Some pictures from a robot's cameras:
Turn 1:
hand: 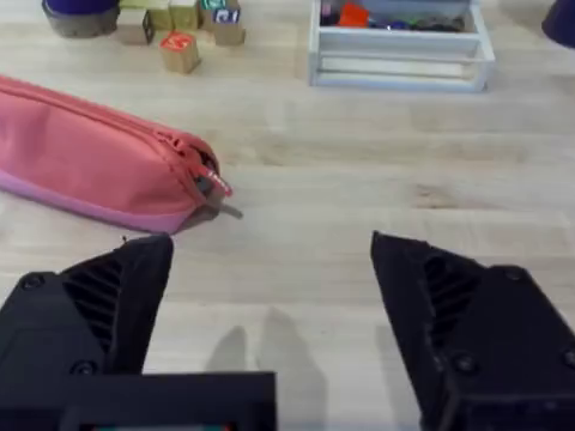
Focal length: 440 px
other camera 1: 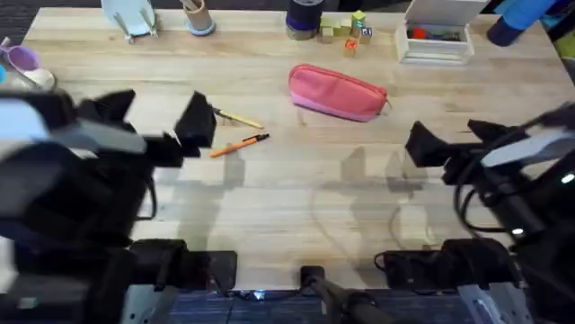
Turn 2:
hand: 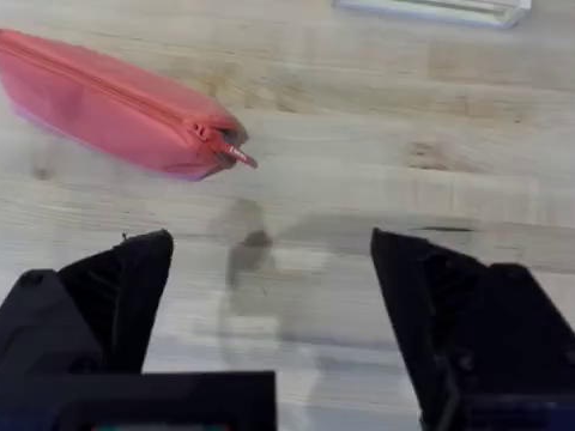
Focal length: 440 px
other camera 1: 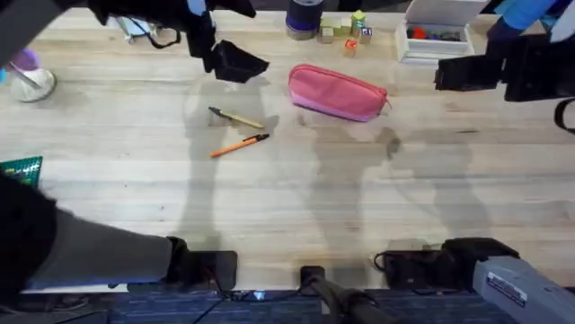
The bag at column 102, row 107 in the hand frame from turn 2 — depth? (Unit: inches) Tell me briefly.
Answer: Approximately 14 inches.
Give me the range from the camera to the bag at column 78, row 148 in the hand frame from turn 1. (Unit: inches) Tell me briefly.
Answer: About 13 inches from the camera.
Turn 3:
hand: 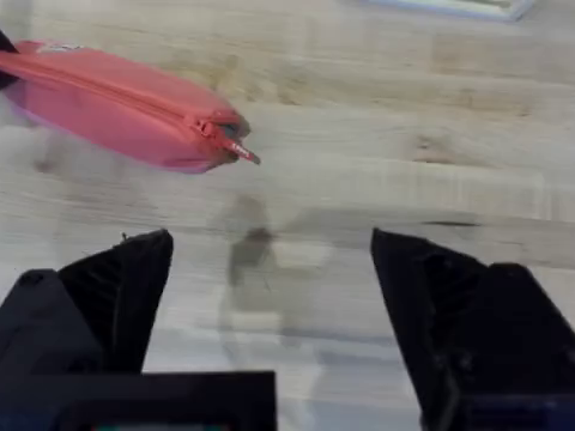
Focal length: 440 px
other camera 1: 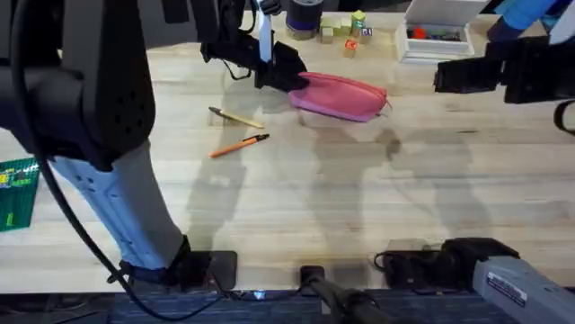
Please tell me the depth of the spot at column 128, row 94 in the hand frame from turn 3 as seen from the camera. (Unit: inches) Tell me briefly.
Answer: Depth: 13 inches.
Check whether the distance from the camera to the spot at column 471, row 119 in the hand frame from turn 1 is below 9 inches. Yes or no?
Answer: No.
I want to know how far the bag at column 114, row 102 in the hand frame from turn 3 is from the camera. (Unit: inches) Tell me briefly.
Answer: Roughly 14 inches.
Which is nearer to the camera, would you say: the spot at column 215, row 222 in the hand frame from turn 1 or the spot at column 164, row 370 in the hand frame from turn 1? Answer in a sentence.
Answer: The spot at column 164, row 370 in the hand frame from turn 1 is closer to the camera.
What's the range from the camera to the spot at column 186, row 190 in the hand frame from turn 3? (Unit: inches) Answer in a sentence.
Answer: It's about 17 inches away.
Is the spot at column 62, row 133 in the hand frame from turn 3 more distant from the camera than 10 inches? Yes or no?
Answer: Yes.
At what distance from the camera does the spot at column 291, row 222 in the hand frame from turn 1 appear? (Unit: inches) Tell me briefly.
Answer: Depth: 15 inches.
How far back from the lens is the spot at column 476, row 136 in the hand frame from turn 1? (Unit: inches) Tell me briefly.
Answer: Depth: 17 inches.
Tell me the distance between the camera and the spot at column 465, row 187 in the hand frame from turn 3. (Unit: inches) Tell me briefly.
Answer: 17 inches or so.
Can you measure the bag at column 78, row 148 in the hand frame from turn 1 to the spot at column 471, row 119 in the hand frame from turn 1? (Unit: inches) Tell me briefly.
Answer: Just about 14 inches.
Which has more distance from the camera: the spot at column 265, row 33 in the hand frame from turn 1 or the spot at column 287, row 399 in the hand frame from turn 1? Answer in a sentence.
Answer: That's the spot at column 265, row 33 in the hand frame from turn 1.
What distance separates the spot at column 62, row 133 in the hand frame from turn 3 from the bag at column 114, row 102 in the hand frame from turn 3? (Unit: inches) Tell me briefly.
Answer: Roughly 5 inches.
